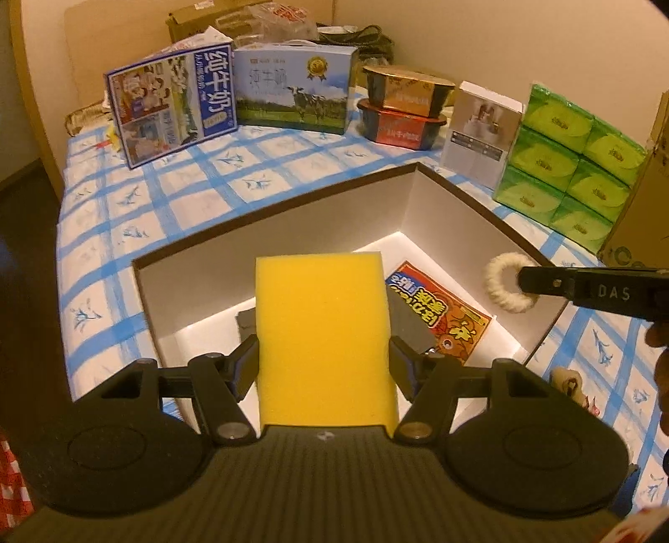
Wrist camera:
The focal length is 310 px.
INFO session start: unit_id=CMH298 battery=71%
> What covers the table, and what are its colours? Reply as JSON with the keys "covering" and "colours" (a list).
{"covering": "checked tablecloth", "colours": ["blue", "white"]}
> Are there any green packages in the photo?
Yes, on the right
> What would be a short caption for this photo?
Gripper holding a yellow block over an open box
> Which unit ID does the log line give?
CMH298
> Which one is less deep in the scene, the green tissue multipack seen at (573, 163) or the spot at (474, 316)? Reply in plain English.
When the green tissue multipack seen at (573, 163) and the spot at (474, 316) are compared by distance to the camera, the closer is the spot at (474, 316).
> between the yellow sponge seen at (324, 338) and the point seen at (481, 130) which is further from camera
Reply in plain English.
Comparing the point seen at (481, 130) and the yellow sponge seen at (324, 338), the more distant object is the point seen at (481, 130).
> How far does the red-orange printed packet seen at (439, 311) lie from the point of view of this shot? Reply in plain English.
The estimated depth of the red-orange printed packet seen at (439, 311) from the camera is 352 mm.
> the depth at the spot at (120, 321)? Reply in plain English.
Looking through the camera, the spot at (120, 321) is about 311 mm away.
